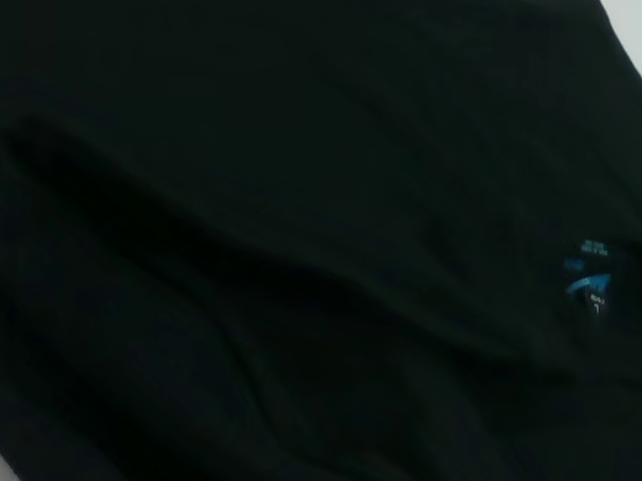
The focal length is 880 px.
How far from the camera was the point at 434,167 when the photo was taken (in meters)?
0.383

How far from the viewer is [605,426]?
340 millimetres

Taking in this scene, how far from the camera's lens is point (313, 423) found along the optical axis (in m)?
0.254

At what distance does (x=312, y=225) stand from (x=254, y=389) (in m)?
0.076

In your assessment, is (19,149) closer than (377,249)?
Yes

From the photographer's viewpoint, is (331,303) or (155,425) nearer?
(155,425)

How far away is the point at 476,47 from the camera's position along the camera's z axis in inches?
19.36

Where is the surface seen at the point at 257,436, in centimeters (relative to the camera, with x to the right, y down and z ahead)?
(-1.7, 5.2, 23.1)

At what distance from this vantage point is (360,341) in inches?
11.29

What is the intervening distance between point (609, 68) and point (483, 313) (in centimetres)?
31.5

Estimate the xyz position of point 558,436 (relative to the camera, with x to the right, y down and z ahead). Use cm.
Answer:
(8.5, 7.1, 32.2)

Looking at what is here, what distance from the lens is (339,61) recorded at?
15.53 inches

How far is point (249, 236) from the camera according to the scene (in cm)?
28.1

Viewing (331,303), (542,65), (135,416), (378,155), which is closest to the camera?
(135,416)

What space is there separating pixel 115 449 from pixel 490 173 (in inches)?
9.74

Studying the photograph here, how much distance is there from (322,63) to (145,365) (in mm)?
199

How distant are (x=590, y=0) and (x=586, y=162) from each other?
0.200 metres

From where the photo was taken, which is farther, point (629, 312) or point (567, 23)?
point (567, 23)

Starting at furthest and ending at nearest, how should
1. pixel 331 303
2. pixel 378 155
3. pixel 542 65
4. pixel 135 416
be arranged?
pixel 542 65
pixel 378 155
pixel 331 303
pixel 135 416

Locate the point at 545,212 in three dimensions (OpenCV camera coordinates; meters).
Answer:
(0.105, -0.013, 0.416)

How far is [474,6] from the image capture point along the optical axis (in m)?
0.513

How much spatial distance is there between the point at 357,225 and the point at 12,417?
0.506 ft

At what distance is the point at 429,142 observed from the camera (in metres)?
0.395
